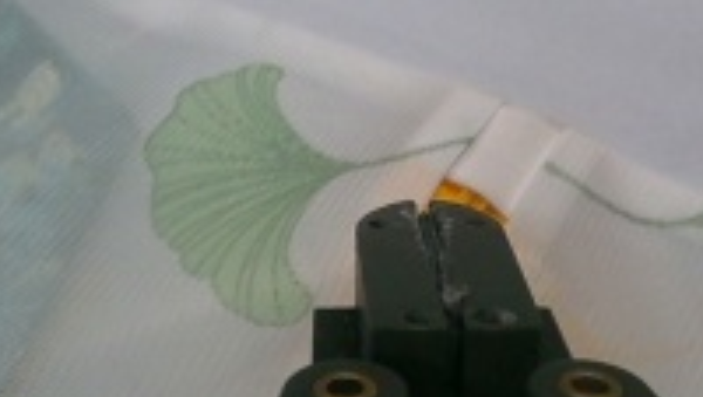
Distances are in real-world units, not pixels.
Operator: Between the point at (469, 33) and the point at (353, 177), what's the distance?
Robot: 0.042 m.
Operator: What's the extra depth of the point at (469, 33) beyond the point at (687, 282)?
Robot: 0.035 m.
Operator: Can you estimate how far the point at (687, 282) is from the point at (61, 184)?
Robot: 0.112 m.
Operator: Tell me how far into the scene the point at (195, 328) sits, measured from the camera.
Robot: 0.129 m.
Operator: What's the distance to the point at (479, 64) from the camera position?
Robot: 0.153 m.
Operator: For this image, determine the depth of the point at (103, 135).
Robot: 0.149 m.
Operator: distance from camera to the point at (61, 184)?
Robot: 0.144 m.
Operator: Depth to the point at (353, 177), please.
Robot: 0.141 m.
